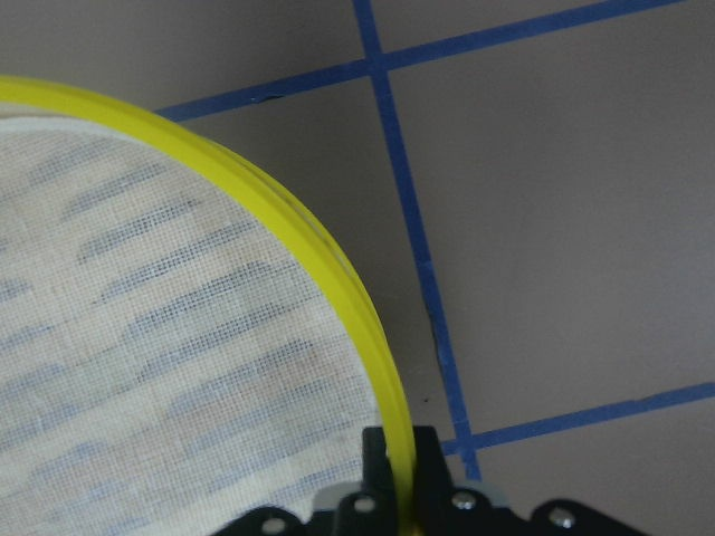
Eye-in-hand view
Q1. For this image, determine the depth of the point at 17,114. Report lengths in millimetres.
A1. Around 145 millimetres

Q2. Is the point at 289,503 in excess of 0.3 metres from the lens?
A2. No

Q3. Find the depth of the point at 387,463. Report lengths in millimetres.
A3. Around 134 millimetres

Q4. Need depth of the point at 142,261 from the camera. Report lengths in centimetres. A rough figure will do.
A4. Around 18 centimetres

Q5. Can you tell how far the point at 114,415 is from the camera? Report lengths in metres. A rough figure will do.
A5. Around 0.18 metres

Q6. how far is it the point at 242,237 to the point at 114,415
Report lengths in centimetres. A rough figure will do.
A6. Around 8 centimetres

